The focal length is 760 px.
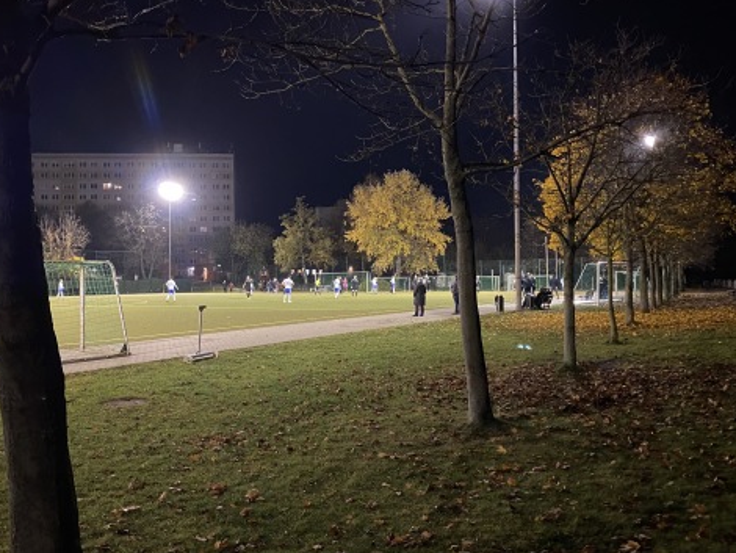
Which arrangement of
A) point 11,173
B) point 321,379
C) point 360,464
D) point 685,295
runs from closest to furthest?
point 11,173
point 360,464
point 321,379
point 685,295

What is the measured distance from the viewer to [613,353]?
15.6m

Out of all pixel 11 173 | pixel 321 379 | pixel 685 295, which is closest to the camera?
pixel 11 173

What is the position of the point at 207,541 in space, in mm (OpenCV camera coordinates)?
(-1237, 2039, 5844)

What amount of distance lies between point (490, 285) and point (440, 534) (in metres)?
69.0

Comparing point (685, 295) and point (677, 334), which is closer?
point (677, 334)

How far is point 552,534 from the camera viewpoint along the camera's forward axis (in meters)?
5.58

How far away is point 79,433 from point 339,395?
155 inches

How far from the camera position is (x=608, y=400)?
33.2ft

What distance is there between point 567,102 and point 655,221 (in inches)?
282

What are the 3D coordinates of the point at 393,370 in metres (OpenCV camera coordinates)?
(0.49, 1.80, 14.56)

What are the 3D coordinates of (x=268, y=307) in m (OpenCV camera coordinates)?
(-5.52, 1.74, 42.01)

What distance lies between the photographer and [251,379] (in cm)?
1382

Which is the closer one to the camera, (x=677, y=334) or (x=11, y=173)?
(x=11, y=173)

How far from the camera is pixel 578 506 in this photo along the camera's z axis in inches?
240

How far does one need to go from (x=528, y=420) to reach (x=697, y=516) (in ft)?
11.1

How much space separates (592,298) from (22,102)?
48763 millimetres

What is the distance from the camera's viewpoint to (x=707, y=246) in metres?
41.4

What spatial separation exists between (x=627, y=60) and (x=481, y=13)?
7332mm

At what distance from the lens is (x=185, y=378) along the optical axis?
1420cm

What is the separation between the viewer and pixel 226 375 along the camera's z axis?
14517mm

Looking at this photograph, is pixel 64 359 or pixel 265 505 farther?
pixel 64 359
